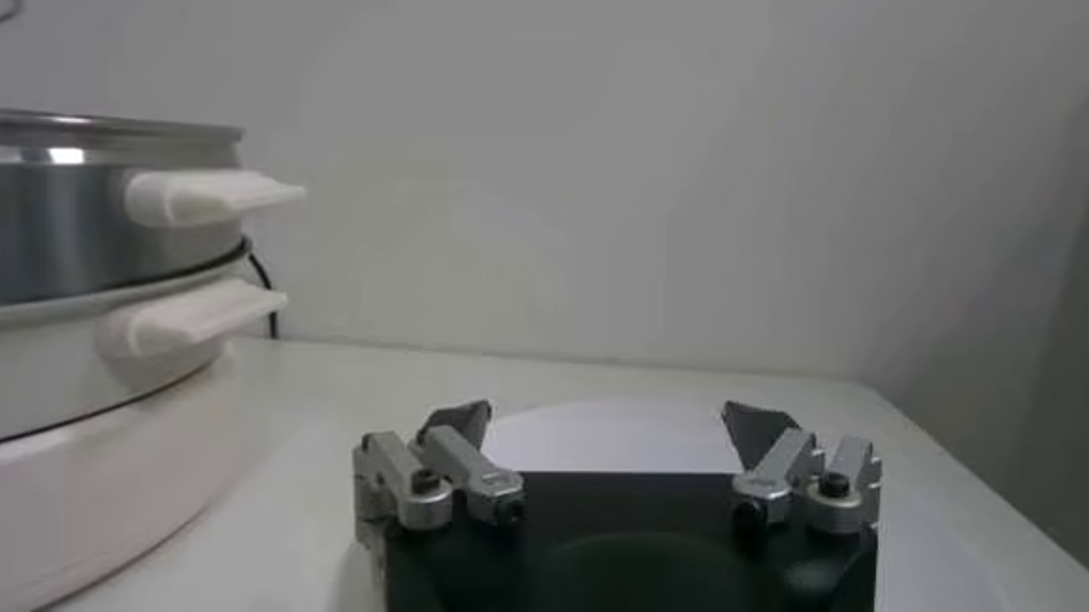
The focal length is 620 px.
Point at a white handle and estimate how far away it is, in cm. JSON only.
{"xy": [172, 198], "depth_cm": 27.9}
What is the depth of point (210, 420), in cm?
35.0
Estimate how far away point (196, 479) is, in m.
0.34
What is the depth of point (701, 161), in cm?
62.8
